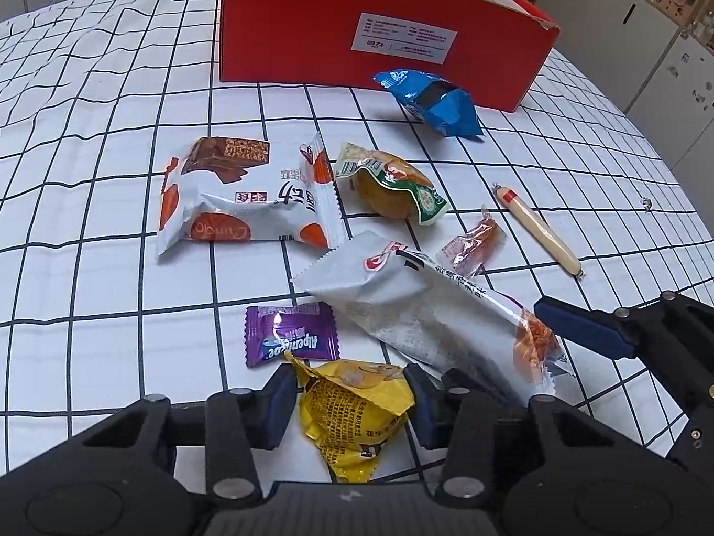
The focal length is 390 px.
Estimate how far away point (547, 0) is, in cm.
175.0
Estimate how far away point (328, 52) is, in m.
0.259
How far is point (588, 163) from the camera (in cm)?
32.5
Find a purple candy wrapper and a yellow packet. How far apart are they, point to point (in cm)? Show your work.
Purple candy wrapper: at (305, 330), depth: about 16.9 cm
Yellow packet: at (352, 406), depth: about 13.1 cm
Offset in the image plane: about 2.9 cm
Depth offset = 16.9 - 13.1 = 3.8 cm
Straight-line distance = sqrt(offset in the image plane^2 + depth offset^2) = sqrt(2.9^2 + 3.8^2) = 4.8 cm
